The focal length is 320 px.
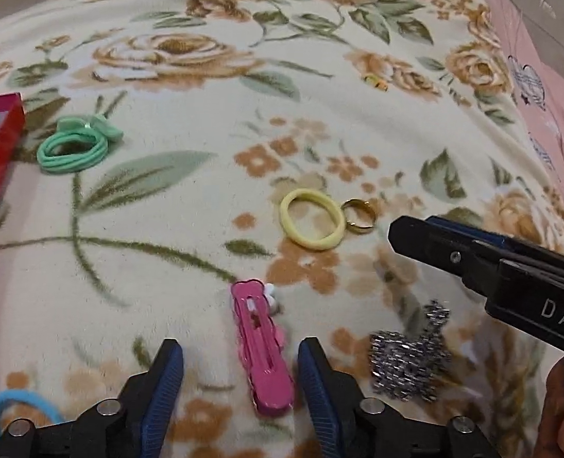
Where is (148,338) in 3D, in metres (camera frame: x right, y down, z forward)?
(-0.054, 0.044, 0.115)

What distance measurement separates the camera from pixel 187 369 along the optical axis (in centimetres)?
11.1

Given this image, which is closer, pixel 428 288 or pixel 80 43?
pixel 428 288

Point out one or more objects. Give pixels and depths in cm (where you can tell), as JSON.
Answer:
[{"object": "pink cloth", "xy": [545, 94]}, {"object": "pink hair clip", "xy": [262, 367], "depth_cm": 11.2}, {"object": "blue tie", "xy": [2, 408]}]

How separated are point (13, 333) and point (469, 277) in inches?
7.75

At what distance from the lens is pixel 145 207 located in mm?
153

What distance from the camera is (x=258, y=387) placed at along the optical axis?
0.341 ft

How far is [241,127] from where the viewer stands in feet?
0.67

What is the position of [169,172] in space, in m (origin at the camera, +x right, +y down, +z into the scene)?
(-0.063, -0.033, 0.170)

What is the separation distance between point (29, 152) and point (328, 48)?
329 millimetres

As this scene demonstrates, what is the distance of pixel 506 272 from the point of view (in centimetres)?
8.7

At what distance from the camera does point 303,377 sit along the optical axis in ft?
0.35

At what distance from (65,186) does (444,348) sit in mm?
229

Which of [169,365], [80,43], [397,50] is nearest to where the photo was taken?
[169,365]

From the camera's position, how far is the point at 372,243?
0.587 feet

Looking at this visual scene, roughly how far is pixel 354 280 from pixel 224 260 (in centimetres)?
6.7

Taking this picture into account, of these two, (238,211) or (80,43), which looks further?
(80,43)

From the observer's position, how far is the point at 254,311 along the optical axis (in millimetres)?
129
